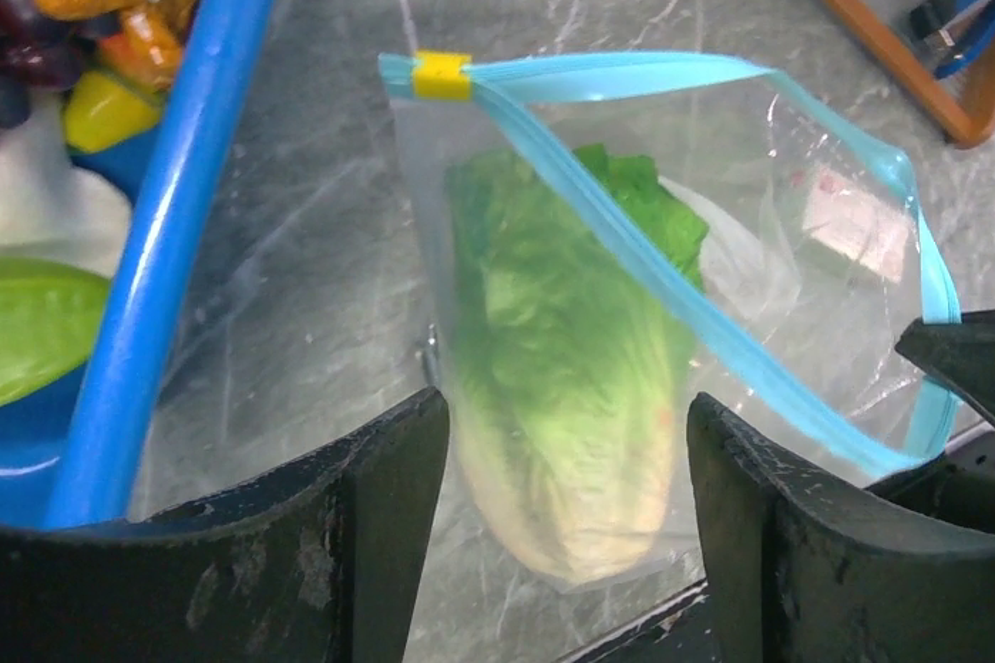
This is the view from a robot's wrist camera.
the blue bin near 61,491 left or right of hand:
left
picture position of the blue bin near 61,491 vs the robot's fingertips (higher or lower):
lower
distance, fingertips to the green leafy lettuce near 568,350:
7.2 cm
